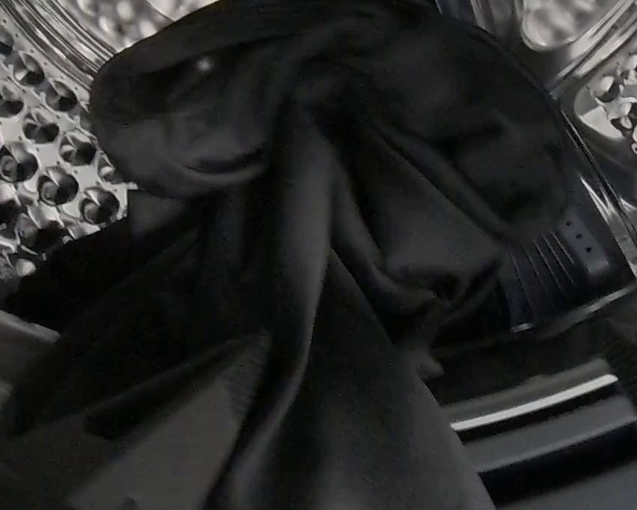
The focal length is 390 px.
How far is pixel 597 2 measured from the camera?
19.1cm

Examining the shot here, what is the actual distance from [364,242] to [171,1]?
205mm

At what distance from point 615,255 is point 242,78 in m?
0.21

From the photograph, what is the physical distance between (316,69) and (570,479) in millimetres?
182

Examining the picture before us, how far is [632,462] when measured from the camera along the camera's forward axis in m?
0.09

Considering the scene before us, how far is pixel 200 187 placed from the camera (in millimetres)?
168

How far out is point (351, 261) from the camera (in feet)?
0.51

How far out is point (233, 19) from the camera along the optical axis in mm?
141

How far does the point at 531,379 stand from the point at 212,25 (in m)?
0.18

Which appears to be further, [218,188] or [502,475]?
[218,188]

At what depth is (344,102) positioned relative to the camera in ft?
0.54

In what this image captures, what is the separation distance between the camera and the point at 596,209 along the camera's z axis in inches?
7.84

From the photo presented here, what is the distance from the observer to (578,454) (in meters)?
0.10

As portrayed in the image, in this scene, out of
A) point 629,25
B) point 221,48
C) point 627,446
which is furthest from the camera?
point 629,25

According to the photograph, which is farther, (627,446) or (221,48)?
(221,48)

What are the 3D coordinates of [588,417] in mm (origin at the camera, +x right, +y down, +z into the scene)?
(81, 58, 105)

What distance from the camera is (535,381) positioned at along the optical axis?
118 millimetres

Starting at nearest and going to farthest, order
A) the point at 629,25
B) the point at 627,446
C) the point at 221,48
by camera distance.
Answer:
the point at 627,446 → the point at 221,48 → the point at 629,25

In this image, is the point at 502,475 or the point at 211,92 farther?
the point at 211,92

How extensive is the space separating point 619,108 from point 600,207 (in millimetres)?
84

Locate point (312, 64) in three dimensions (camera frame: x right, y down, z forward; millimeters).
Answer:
(-6, -81, 156)

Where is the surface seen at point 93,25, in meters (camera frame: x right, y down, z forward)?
(-0.166, -0.143, 0.229)
